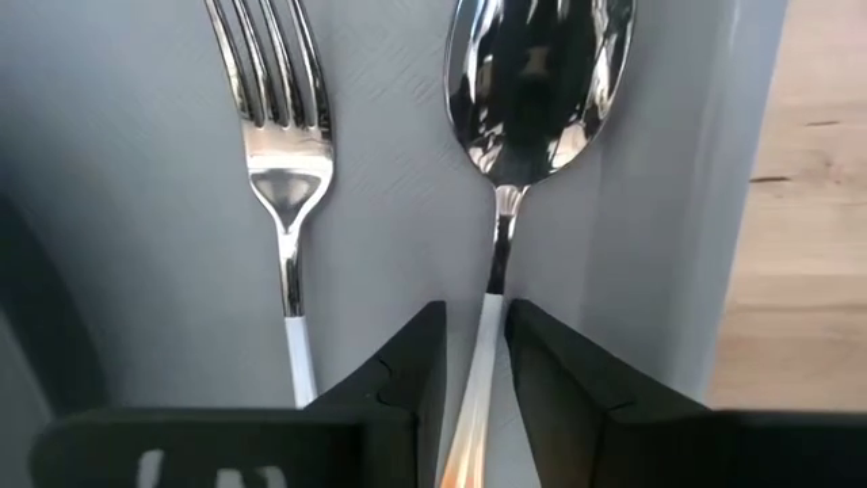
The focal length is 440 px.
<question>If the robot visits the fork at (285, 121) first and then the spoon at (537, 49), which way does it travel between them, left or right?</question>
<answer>right</answer>
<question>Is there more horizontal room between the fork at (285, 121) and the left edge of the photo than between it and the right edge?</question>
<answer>no</answer>
